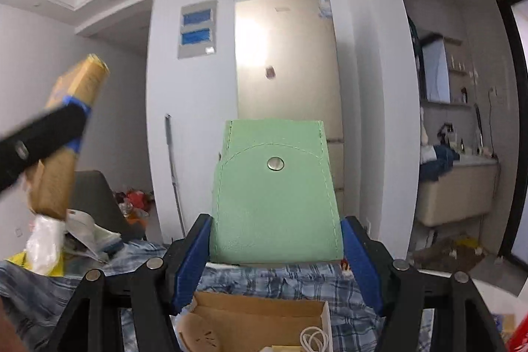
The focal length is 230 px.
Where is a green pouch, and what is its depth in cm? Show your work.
Position in the image: (275, 199)
Opposite edges: (212, 191), (334, 191)
Apparent span = 334 - 212 = 122 px
Real span: about 6.8 cm
Depth = focal length * real span / apparent span = 230 * 6.8 / 122 = 12.8 cm
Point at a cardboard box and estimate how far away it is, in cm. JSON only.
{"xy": [261, 313], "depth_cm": 32.6}
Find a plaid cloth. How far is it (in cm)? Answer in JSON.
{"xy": [276, 276], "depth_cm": 41.5}
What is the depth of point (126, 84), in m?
2.761
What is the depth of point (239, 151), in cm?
14.0
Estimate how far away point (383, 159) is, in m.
1.198
